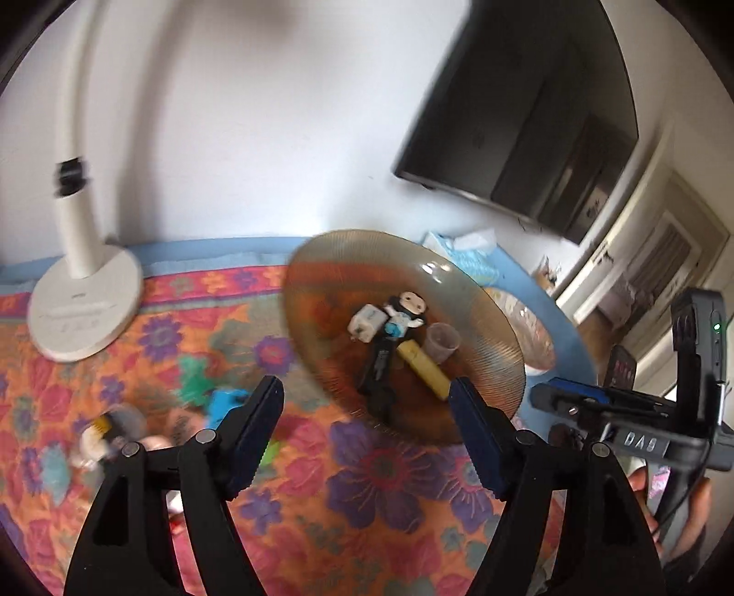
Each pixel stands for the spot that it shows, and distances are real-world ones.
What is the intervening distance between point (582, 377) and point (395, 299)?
0.373 meters

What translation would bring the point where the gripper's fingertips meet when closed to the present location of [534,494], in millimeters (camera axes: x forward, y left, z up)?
(-83, -42, -11)

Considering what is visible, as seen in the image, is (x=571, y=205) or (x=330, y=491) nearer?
(x=330, y=491)

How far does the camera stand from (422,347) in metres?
0.297

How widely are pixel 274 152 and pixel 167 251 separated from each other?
17.9 centimetres

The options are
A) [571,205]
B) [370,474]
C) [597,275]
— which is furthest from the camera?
[597,275]

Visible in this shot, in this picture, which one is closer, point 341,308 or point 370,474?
point 370,474

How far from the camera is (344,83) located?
10.05 inches

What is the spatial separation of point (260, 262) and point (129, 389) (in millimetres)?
204

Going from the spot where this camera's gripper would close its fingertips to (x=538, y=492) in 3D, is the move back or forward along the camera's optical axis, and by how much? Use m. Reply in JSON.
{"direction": "back", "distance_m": 0.082}

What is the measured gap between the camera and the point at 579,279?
1.307 meters

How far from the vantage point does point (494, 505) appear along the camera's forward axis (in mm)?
211

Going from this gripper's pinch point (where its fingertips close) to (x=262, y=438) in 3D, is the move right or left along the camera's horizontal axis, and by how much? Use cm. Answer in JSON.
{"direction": "left", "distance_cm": 3.5}

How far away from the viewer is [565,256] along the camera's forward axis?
1.059m

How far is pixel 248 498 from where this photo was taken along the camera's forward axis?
15.1 centimetres

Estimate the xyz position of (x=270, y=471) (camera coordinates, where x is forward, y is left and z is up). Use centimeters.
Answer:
(17.1, 6.7, -11.9)

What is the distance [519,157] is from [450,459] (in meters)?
0.420

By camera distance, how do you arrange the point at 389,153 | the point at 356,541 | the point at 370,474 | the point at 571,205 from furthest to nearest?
the point at 571,205 → the point at 389,153 → the point at 370,474 → the point at 356,541

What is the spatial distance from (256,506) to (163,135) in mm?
357

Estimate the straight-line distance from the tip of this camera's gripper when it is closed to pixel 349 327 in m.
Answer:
0.164

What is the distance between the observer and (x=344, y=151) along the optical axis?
0.332 m

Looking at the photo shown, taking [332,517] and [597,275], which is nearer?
[332,517]

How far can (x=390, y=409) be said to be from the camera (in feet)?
0.791

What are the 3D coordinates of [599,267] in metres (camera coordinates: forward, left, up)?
(1.242, -1.409, 0.239)

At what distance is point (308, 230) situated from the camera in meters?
0.406

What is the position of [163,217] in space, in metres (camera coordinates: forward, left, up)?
(0.276, 0.251, 0.111)

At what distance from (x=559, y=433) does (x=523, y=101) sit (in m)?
0.458
